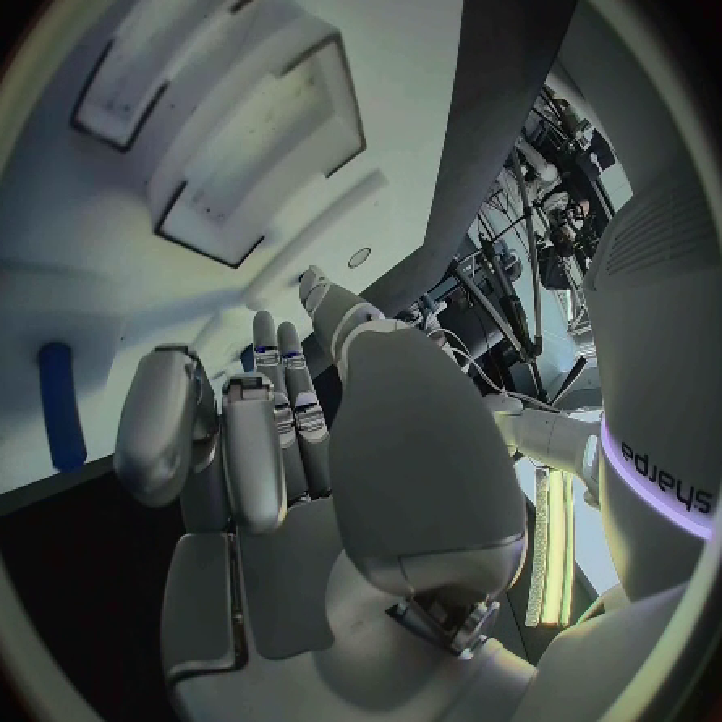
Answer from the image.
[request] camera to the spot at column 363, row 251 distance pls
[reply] It's 17.5 cm away.
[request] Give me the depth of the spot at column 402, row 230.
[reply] Roughly 19.3 cm.
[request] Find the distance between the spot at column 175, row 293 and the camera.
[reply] 8.5 cm or so.
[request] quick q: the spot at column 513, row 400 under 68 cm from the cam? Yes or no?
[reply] Yes
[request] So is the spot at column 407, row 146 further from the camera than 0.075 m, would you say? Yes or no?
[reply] Yes
